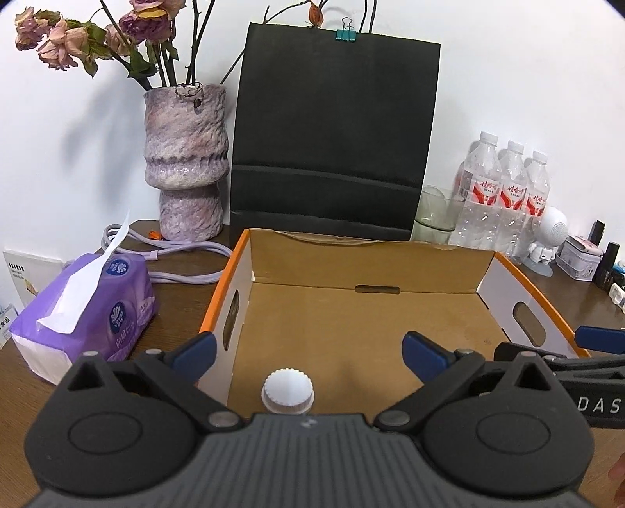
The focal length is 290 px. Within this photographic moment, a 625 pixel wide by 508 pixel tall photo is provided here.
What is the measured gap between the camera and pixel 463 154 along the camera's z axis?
0.435 metres

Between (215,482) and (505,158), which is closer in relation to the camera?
(215,482)

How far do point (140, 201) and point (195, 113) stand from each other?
0.273 metres

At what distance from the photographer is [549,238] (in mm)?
426

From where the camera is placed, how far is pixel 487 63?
1.127 ft

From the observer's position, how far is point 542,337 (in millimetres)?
230

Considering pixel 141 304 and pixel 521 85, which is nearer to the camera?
pixel 141 304

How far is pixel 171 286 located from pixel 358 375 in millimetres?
241

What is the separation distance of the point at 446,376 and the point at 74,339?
0.726 feet

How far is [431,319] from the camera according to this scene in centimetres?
31.7

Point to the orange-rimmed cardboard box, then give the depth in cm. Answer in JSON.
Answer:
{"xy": [391, 317], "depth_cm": 31.7}

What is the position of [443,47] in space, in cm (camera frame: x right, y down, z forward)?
(21.9, -35.4, 34.4)

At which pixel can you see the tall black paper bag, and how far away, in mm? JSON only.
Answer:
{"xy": [332, 133], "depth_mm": 339}

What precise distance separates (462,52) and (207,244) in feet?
1.706

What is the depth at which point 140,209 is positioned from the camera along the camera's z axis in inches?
20.29

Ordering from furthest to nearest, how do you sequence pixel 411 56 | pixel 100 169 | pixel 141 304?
pixel 100 169, pixel 411 56, pixel 141 304

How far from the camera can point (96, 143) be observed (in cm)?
44.9

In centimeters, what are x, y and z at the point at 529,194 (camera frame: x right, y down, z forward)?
(39.4, -12.2, 40.6)

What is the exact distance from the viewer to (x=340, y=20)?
34.0 cm
